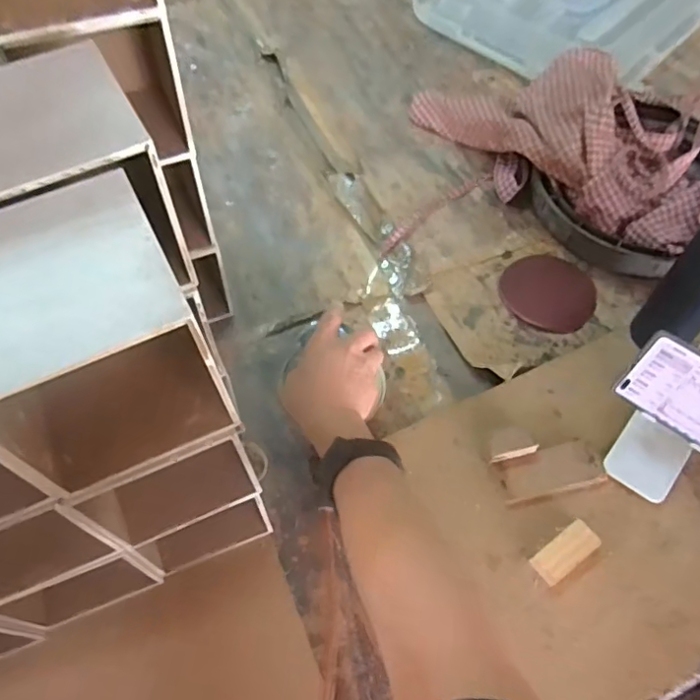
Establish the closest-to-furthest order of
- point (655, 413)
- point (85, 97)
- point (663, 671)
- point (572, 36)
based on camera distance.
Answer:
point (85, 97), point (663, 671), point (655, 413), point (572, 36)

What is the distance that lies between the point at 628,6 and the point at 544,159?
51.8 centimetres

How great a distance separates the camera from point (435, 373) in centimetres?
64.0

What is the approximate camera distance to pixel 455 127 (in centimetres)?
82.6

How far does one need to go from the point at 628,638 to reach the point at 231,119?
2.715 feet

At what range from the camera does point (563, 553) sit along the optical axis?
495 mm

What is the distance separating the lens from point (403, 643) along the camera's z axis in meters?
0.269

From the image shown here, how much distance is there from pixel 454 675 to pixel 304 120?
0.793 m

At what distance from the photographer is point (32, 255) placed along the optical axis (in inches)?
10.62

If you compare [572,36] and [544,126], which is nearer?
[544,126]

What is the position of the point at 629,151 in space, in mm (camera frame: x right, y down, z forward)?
(347, -239, 740)

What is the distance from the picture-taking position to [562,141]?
721mm

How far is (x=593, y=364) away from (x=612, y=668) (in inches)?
12.66

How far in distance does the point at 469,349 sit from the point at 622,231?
0.815 feet

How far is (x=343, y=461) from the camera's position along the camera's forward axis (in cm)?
40.0

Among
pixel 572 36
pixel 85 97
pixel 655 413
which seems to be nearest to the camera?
pixel 85 97

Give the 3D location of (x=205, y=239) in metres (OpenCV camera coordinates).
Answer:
(-0.148, -0.107, 0.582)

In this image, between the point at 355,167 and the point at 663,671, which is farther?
the point at 355,167

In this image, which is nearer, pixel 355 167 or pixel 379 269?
pixel 379 269

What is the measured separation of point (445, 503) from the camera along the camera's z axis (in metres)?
0.524

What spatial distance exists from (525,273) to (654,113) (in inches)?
13.41

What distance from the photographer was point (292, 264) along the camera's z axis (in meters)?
0.707

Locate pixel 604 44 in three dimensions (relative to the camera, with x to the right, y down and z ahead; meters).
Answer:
(0.409, -0.481, 0.986)
